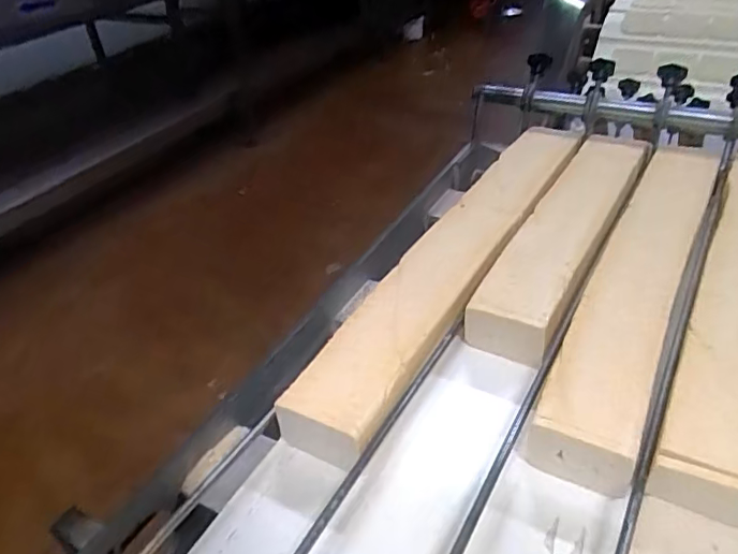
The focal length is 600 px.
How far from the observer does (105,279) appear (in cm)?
246.6

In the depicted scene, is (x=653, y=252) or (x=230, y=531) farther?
(x=653, y=252)

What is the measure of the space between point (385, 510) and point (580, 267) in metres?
0.293

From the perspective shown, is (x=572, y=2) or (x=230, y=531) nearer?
(x=230, y=531)

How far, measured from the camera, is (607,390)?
1.479 ft

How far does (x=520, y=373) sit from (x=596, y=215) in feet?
0.682

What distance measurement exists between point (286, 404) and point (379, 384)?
2.95 inches

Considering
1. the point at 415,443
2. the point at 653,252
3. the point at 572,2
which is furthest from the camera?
the point at 572,2

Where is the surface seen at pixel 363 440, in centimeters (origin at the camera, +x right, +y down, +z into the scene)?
(-0.4, 12.4, 45.5)

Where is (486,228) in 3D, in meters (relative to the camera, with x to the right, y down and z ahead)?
(0.124, -0.052, 0.632)

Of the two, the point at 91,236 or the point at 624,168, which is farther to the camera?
the point at 91,236

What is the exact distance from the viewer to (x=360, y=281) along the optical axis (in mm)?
692

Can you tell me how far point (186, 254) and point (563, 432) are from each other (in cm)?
224.4

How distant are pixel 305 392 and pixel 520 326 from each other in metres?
0.197

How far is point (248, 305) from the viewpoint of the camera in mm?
2322

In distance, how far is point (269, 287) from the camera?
2387 mm

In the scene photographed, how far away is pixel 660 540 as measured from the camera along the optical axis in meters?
0.402

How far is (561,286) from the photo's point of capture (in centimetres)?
55.4

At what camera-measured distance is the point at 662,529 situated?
408 mm

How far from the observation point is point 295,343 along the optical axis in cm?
58.7

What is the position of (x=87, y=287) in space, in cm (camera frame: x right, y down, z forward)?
(-115.5, 4.2, 249.4)

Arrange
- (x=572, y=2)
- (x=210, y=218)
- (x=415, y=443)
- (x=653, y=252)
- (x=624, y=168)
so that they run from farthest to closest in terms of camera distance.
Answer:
(x=210, y=218) → (x=572, y=2) → (x=624, y=168) → (x=653, y=252) → (x=415, y=443)

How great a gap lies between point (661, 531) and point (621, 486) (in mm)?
37
